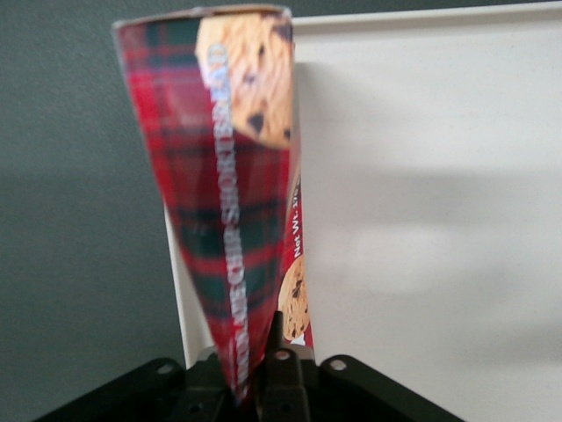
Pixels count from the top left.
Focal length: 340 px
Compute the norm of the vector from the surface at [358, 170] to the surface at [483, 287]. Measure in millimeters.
104 mm.
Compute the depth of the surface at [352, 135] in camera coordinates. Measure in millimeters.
184 mm.
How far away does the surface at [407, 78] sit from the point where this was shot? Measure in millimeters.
177 mm.
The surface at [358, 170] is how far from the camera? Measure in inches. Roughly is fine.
7 in.
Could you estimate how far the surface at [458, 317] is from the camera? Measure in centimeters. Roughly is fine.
21 cm.
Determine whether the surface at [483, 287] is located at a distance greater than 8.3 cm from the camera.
Yes.
